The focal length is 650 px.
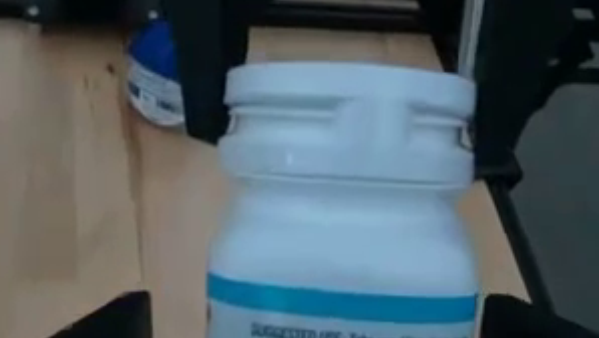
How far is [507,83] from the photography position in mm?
97

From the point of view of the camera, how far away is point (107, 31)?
626 mm

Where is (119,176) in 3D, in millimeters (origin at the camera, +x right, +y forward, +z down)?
(-152, 541, 6)

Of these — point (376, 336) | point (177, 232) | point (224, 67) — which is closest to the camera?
point (376, 336)

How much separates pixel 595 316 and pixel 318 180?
71.02 inches

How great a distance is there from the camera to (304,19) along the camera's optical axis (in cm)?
69.6

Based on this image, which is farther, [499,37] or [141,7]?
[141,7]

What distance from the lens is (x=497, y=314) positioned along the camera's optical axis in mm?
105

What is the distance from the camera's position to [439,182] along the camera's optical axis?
0.086 m

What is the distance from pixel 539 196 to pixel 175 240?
1549mm

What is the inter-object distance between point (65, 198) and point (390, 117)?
47.8 centimetres

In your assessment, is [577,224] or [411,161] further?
[577,224]

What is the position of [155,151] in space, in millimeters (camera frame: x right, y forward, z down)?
(-126, 565, -14)

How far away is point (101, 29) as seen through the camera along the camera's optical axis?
0.626 metres

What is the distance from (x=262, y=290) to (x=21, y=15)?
60.1 centimetres

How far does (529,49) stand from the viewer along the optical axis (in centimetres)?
9.6

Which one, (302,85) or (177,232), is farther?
(177,232)

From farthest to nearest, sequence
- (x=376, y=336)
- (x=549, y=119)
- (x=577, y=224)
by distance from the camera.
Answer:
(x=549, y=119) > (x=577, y=224) > (x=376, y=336)

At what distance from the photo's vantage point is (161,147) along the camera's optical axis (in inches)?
22.36

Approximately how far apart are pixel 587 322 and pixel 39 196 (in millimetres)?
1530

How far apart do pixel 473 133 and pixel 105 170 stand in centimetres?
48.1

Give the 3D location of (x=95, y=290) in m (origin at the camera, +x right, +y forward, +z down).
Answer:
(-0.155, 0.480, 0.092)

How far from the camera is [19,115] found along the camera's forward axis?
1.802 ft
